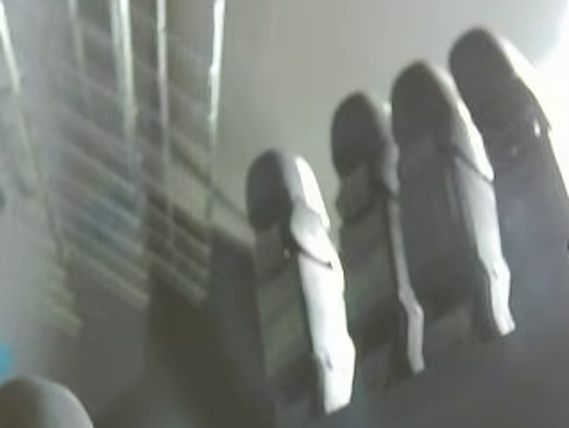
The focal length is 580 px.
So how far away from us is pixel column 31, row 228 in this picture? Its depth is about 49.2 centimeters.
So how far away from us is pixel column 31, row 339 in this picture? Its depth is about 57.0 centimeters.
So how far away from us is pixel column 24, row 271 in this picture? Its depth is about 51.3 centimeters.
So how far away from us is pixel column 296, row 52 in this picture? Its depth is about 43.1 centimeters.
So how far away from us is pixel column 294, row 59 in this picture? Its depth is about 43.6 centimeters.
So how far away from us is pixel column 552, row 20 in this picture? Its depth is about 33.5 centimeters.
